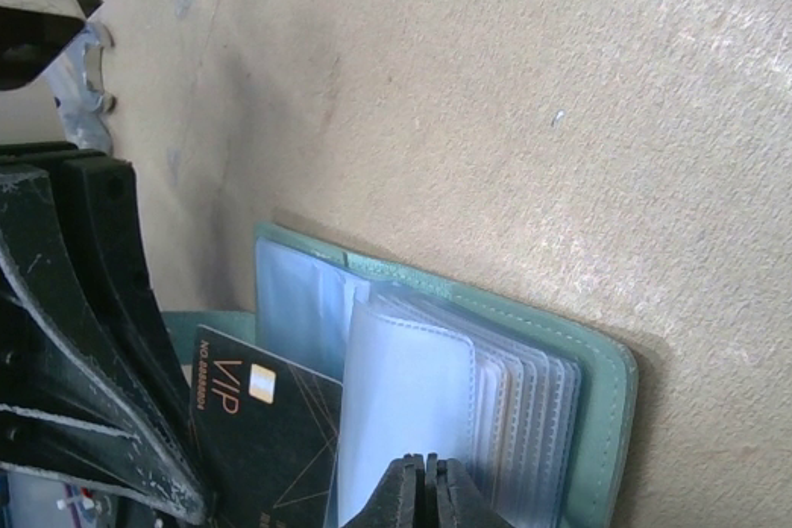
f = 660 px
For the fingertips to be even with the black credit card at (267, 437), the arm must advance 4.4 cm.
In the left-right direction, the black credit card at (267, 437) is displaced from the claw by 5.0 cm left.
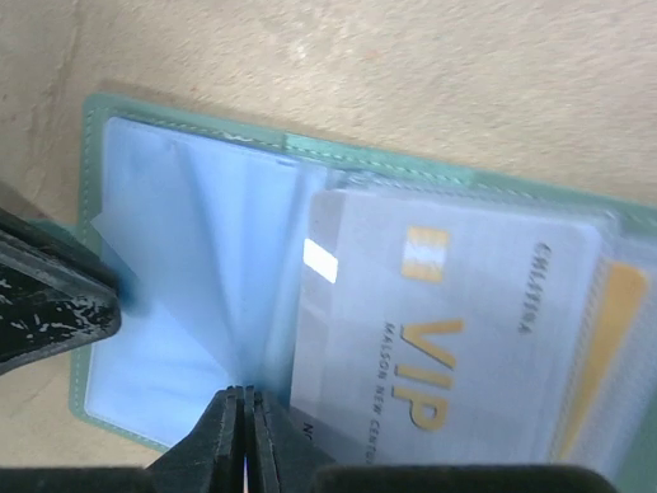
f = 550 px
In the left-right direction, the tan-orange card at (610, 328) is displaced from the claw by 7.9 cm right.
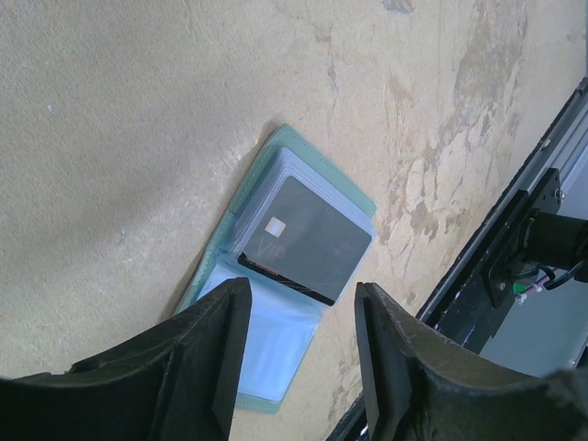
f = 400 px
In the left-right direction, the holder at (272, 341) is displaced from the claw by 2.3 cm left.
